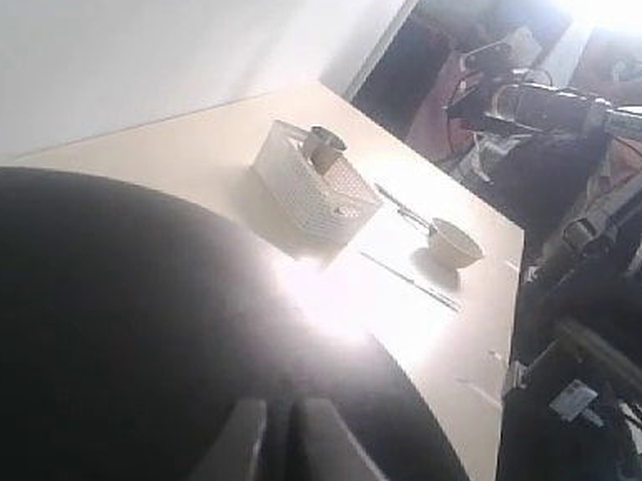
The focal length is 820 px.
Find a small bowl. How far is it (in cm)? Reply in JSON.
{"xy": [454, 242], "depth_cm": 139.8}
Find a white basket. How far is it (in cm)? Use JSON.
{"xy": [313, 178], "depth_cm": 117.6}
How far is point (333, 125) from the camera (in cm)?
174.5
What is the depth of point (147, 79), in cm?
109.8
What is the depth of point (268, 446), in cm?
10.2
